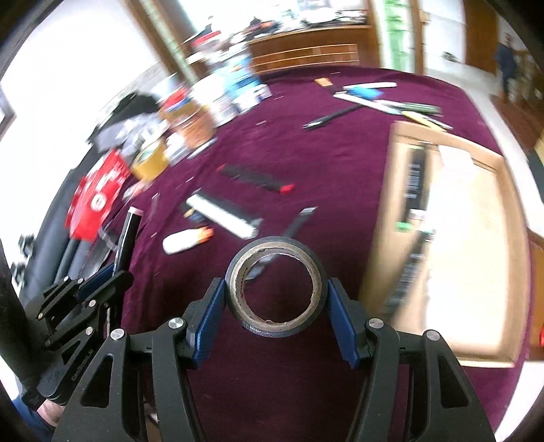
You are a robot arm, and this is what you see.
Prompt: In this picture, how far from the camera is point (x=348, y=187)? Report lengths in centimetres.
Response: 26.3 cm

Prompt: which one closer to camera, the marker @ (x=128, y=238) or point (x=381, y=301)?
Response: The marker @ (x=128, y=238)

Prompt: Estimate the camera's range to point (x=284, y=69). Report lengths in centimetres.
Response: 48.9 cm

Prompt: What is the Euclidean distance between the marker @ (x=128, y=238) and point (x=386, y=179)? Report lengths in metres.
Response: 0.307 m

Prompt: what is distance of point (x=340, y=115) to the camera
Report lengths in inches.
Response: 13.6 in

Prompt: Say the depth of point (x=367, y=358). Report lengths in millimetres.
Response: 61 mm

